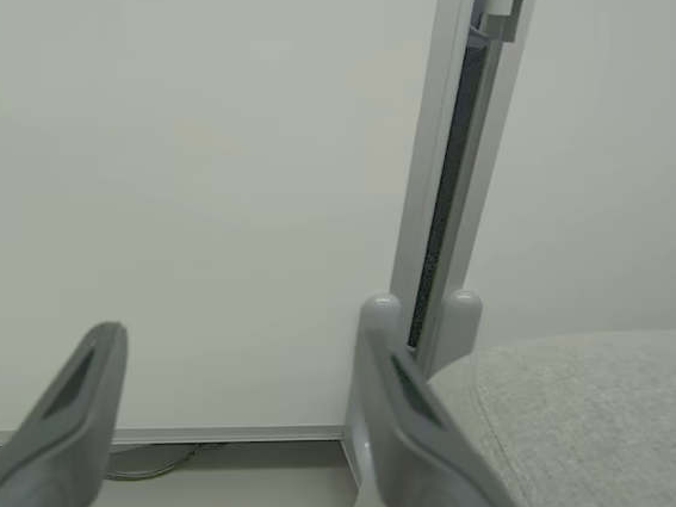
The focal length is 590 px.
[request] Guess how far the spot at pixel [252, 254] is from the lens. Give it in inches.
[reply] Its depth is about 21 inches.
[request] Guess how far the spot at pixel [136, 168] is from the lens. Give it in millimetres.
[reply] 474 millimetres from the camera.
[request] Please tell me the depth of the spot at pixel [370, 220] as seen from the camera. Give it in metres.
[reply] 0.54 metres from the camera.
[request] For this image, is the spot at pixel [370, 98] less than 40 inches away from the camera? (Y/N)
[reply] Y
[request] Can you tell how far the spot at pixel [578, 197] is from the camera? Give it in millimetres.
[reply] About 580 millimetres.
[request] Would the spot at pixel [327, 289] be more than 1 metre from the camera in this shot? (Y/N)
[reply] N
